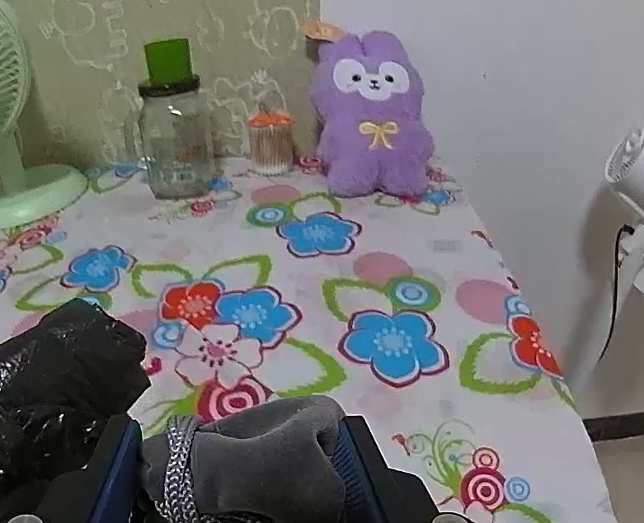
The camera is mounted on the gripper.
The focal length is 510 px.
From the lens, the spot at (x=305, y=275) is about 0.45 m away.
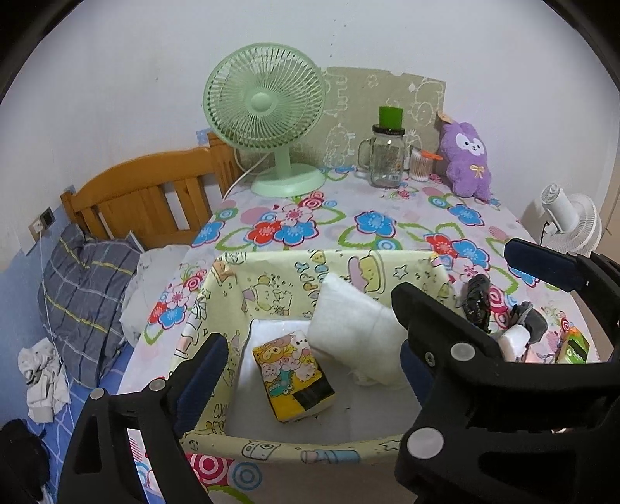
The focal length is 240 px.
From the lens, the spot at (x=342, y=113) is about 0.51 m away.
